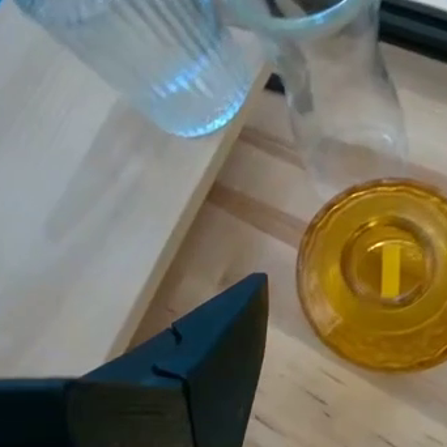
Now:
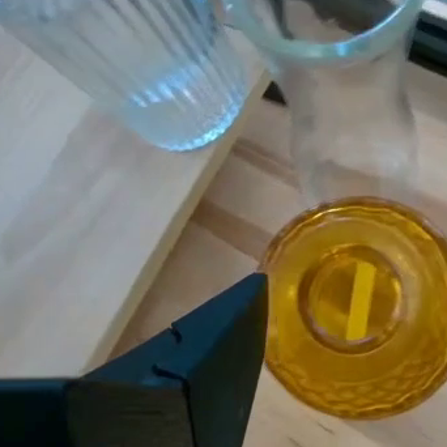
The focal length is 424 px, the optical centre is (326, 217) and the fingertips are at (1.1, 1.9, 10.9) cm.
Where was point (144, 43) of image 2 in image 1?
[162, 40]
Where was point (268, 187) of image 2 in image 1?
[275, 168]
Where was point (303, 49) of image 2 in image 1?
[289, 22]
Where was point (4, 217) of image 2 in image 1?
[45, 207]
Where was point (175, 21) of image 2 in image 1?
[187, 20]
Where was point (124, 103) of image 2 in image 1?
[146, 95]
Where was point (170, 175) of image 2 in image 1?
[186, 160]
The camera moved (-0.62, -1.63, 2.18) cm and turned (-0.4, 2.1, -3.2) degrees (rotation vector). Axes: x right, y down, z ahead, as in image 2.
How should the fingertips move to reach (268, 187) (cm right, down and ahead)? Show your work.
In image 1: (275, 168)
Lens distortion: small
Corrected for the turn = (275, 168) rotated by (0.4, -2.1, 3.2) degrees = (262, 162)
Disparity in y = 162 − 187 = -25 px
Pixels from centre = 162 − 217 = -55 px
Depth = (focal length × move down − pixels from centre × move ahead) / disparity = (424 × (-1.63) − (-55) × 2.18) / (-25) = (-691.12 − (-119.9)) / (-25) = -571.22 / (-25) = 22.8 cm
Right of the camera = (x − centre x) × depth / focal length = (268 − 326) × 22.8 / 424 = -3.1 cm
Down from the camera = (y − centre y) × depth / focal length = (187 − 217) × 22.8 / 424 = -1.6 cm
Offset = (right, down, depth) − fingertips = (-3.1, -1.6, 22.8) − (1.1, 1.9, 10.9) = (-4.2, -3.5, 11.9) cm
Is that point where the fingertips would close? no
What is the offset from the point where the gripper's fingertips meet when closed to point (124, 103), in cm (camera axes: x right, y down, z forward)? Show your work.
In image 1: (146, 95)
Lens distortion: small
Corrected for the turn = (146, 95) rotated by (0.4, -2.1, 3.2) degrees = (134, 79)
Disparity in y = 79 − 103 = -24 px
Pixels from centre = 79 − 217 = -138 px
Depth = (focal length × move down − pixels from centre × move ahead) / disparity = (424 × (-1.63) − (-138) × 2.18) / (-24) = (-691.12 − (-300.84)) / (-24) = -390.28 / (-24) = 16.3 cm
Right of the camera = (x − centre x) × depth / focal length = (124 − 326) × 16.3 / 424 = -7.8 cm
Down from the camera = (y − centre y) × depth / focal length = (103 − 217) × 16.3 / 424 = -4.4 cm
Offset = (right, down, depth) − fingertips = (-7.8, -4.4, 16.3) − (1.1, 1.9, 10.9) = (-8.9, -6.3, 5.4) cm
Is that point where the fingertips would close? no
